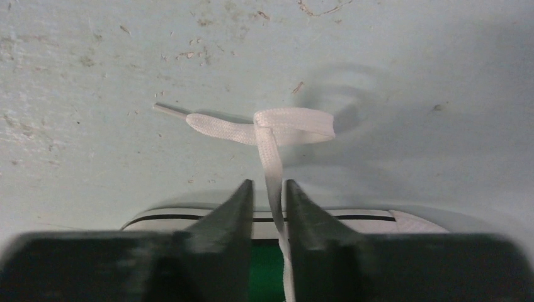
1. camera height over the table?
about 135 millimetres
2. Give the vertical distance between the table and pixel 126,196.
about 0 millimetres
